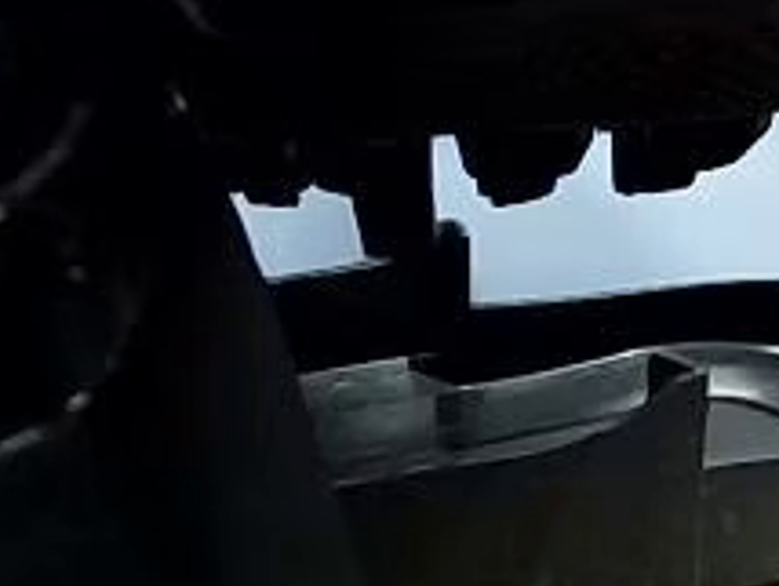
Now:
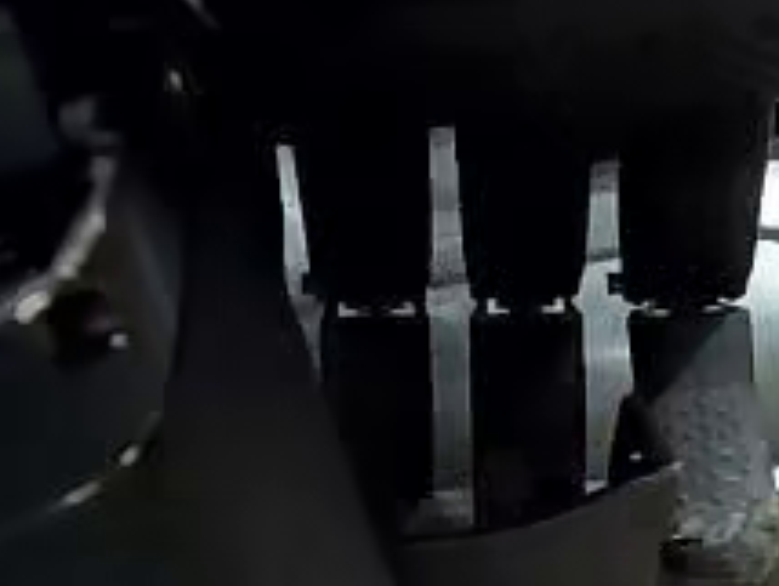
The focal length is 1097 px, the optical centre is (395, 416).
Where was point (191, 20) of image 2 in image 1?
on the gripper
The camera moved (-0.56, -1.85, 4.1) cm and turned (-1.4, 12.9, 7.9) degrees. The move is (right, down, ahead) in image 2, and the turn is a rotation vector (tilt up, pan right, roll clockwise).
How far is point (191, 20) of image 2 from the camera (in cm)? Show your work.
Match in image 1: it moves with the camera, so can't triangulate
Depth by eye ≈ 6.0 cm
